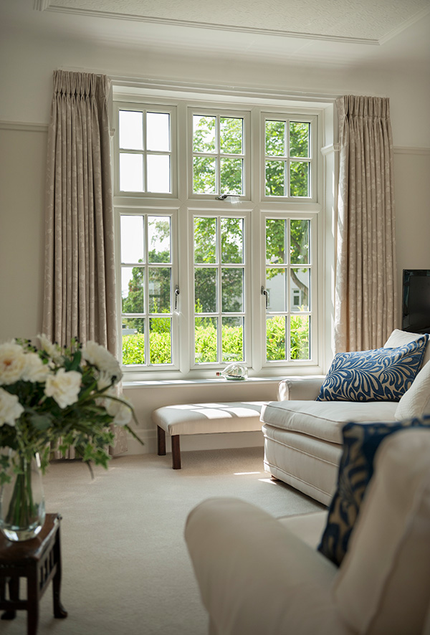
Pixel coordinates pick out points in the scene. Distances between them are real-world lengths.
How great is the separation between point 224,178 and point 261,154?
391 millimetres

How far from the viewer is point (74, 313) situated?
169 inches

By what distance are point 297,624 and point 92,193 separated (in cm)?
376

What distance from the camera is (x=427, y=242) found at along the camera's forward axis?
520cm

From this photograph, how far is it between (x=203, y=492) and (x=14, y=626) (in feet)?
5.49

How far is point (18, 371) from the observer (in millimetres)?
1523

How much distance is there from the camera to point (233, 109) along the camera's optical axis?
4.97 meters

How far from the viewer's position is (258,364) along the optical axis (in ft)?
16.5

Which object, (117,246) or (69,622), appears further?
(117,246)

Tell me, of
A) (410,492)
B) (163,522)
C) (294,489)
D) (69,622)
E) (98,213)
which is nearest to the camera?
(410,492)

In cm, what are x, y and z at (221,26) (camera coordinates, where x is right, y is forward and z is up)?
(4, 417, 209)

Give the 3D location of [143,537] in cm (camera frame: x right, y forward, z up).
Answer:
(-35, 285, -108)

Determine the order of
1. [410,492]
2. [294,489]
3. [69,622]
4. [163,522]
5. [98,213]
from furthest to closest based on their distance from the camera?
[98,213]
[294,489]
[163,522]
[69,622]
[410,492]

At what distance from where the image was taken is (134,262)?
4789 mm

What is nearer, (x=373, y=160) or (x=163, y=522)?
(x=163, y=522)

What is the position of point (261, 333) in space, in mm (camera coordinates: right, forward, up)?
(407, 5039, -140)

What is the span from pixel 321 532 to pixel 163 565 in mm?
1109

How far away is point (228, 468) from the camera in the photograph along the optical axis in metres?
4.14

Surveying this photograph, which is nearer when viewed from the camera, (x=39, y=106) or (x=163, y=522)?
(x=163, y=522)

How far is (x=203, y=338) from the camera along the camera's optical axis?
497 cm

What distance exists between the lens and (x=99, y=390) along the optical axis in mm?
1687

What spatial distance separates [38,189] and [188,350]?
1.74 m

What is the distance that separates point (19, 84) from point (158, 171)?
4.02 ft
